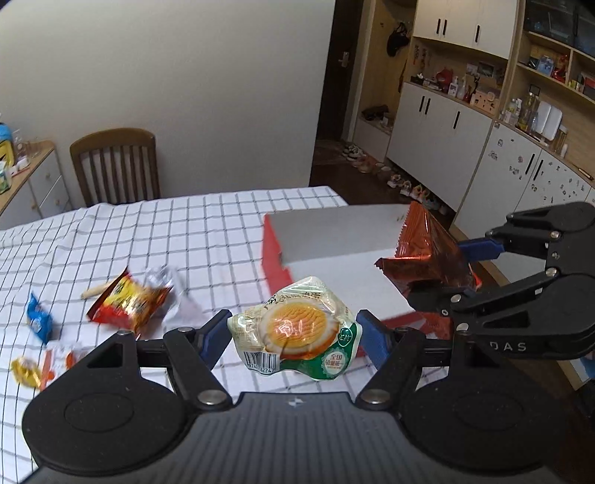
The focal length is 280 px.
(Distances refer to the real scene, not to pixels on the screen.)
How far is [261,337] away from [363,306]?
13.23 inches

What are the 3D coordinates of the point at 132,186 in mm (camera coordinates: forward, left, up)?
(1107, 747, 286)

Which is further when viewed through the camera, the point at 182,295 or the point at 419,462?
the point at 182,295

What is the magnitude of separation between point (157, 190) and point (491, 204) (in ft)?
6.730

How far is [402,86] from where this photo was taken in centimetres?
212.2

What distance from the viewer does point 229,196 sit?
0.650 metres

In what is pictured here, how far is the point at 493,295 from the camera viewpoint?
12.3 cm

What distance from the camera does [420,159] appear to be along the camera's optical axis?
2.175m

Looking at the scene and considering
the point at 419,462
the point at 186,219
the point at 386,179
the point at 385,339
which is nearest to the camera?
the point at 419,462

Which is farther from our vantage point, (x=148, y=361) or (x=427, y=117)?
(x=427, y=117)

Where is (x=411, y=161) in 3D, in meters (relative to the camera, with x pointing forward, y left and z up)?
(2.284, -1.055, 0.791)

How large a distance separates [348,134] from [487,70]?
1.813 metres

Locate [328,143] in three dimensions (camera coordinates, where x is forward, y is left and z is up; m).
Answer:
(3.076, -0.394, 1.221)

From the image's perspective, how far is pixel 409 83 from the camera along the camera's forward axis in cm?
202.4

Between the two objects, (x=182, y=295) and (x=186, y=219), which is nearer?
(x=182, y=295)

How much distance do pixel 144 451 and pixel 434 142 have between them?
2441 millimetres

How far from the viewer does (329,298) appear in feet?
0.474

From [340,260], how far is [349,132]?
292.5 cm

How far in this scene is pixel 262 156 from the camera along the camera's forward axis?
134.5 cm

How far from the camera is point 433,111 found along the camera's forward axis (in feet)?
6.183

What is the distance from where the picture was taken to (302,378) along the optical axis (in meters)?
0.339

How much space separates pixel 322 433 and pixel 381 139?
2.934 meters

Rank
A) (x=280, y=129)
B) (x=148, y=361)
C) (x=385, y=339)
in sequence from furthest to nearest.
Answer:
(x=280, y=129), (x=385, y=339), (x=148, y=361)
